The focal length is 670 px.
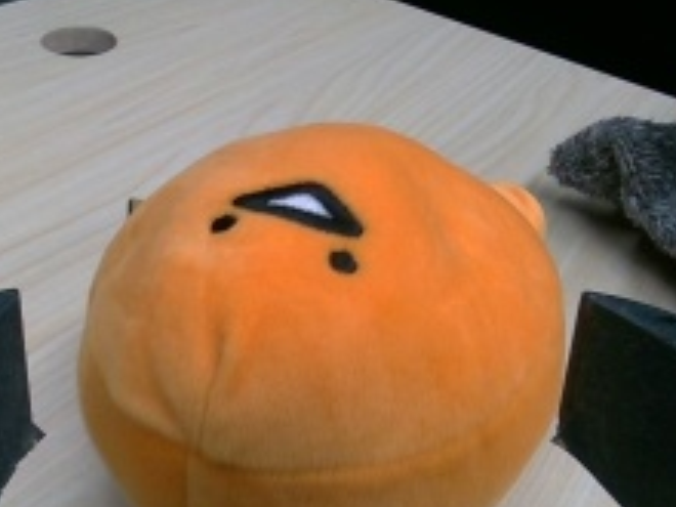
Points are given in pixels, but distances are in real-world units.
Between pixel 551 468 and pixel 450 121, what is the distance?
239 millimetres

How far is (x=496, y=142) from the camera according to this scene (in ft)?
1.336

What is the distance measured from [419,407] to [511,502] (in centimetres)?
11.2

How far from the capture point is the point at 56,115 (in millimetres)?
355

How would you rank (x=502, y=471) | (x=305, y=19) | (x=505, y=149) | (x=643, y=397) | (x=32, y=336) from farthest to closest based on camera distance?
(x=305, y=19)
(x=505, y=149)
(x=32, y=336)
(x=502, y=471)
(x=643, y=397)

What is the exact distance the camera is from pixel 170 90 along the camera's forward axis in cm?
39.7

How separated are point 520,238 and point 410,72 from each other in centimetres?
31.7

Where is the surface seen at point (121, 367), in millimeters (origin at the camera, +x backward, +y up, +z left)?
(-133, -24, 45)

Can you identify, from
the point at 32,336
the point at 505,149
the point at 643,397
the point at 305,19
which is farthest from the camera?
the point at 305,19

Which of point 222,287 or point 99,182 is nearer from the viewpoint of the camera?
point 222,287

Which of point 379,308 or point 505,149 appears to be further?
point 505,149

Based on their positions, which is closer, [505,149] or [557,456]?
[557,456]

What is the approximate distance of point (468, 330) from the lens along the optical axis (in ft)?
0.466

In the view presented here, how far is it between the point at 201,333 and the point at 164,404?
0.016 meters

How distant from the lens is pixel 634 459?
0.092 m

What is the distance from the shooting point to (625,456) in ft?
0.307

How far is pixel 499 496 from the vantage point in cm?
15.3

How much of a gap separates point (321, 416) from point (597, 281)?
0.756 feet

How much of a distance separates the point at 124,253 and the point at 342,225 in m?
0.050

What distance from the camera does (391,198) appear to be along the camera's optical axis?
0.155 meters

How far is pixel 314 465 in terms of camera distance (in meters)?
0.124

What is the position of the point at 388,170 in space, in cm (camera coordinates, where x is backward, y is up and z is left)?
(-16.2, 1.9, -1.1)

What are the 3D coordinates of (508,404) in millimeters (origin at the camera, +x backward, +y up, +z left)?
(-145, -32, -35)
